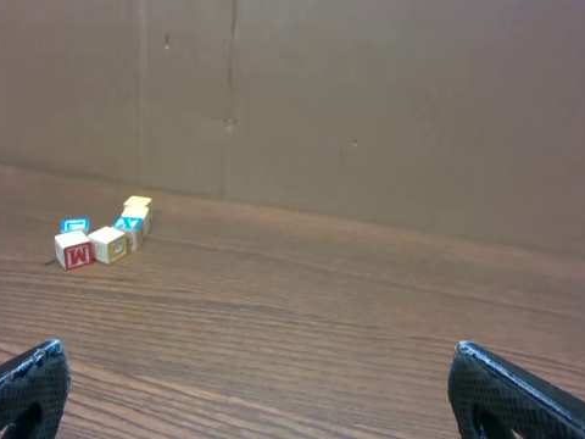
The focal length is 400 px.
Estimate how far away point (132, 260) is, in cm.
46.6
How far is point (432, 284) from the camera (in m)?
0.471
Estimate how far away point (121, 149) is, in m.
0.658
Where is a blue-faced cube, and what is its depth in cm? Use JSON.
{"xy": [73, 224], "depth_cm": 46.6}
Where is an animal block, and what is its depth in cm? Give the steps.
Position in the image: (73, 249)
Opposite edges: (56, 254), (91, 245)
Apparent size = √((91 - 56)² + (254 - 245)²) = 36 px
Real size ≈ 3.7 cm
Depth = focal length · real size / apparent size = 400 · 3.7 / 36 = 41.1 cm
